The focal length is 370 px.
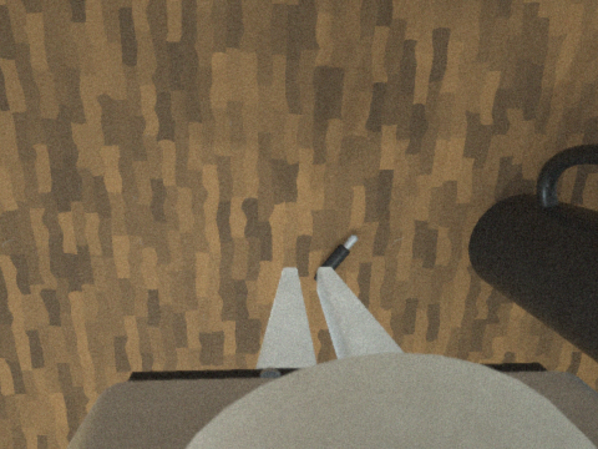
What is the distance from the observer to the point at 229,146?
0.747ft

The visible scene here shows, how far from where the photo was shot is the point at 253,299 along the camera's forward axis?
0.257m

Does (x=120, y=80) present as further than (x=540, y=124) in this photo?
No

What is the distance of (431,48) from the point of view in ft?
0.735

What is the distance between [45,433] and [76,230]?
16.9 cm

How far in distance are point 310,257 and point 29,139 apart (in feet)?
0.629

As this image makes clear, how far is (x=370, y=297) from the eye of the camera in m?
0.264

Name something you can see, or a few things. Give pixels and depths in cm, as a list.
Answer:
- plug (339, 253): 24.4 cm
- mug (591, 267): 17.2 cm

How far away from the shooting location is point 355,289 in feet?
0.858

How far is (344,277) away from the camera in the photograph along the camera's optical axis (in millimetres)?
258

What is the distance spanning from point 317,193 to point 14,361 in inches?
9.73

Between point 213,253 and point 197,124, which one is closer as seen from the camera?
point 197,124

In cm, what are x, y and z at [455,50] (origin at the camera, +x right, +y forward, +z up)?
(9.2, 22.6, 10.3)

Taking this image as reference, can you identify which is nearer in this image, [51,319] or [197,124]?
[197,124]

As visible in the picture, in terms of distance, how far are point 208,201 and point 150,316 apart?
0.307 ft

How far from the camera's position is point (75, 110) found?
0.701 ft

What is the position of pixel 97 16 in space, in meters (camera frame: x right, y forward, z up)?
(-0.114, 0.202, 0.118)

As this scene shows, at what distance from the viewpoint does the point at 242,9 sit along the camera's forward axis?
0.684 ft
